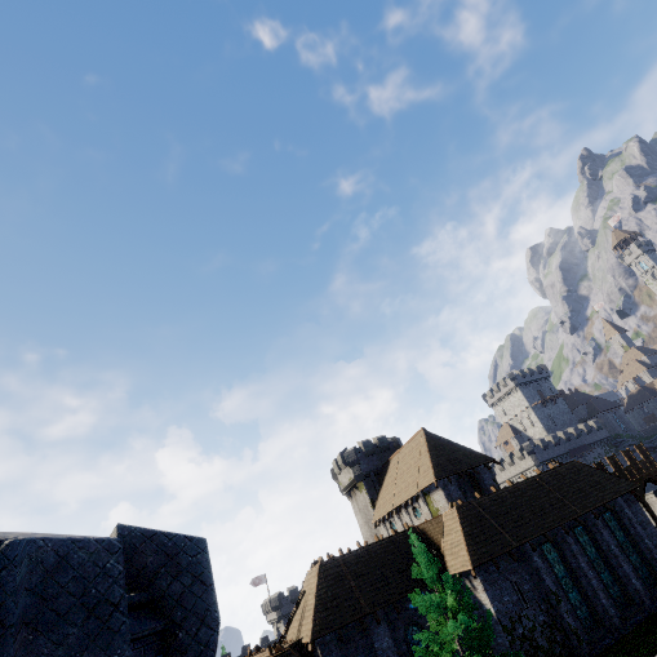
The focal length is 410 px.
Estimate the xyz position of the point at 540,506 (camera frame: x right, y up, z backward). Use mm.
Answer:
(14118, -11825, -26831)

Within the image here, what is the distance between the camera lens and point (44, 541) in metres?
4.04

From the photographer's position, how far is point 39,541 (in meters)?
3.99

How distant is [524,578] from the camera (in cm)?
2348

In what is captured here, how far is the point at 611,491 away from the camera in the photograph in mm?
28282

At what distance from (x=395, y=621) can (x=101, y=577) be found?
24229 millimetres

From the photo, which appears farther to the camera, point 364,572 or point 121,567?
point 364,572

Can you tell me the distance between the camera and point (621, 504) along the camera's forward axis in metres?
27.7

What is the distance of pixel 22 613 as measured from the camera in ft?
11.8

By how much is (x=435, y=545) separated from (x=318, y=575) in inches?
308

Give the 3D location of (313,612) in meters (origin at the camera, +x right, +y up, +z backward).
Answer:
(-0.73, -15.43, -22.73)

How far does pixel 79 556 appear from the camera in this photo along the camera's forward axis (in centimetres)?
434

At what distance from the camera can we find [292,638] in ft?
83.1

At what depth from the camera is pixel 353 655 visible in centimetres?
2197

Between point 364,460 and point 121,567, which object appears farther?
point 364,460

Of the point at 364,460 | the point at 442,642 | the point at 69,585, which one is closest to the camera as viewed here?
the point at 69,585

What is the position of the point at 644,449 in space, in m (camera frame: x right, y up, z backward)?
(27.28, -10.47, -34.25)

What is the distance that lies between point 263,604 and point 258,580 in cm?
417

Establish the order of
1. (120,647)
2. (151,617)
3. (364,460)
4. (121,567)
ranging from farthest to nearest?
(364,460)
(151,617)
(121,567)
(120,647)

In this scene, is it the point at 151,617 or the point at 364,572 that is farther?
the point at 364,572

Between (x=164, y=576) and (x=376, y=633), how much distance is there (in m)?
21.6

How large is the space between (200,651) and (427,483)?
1311 inches

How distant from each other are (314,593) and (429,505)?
16.6m
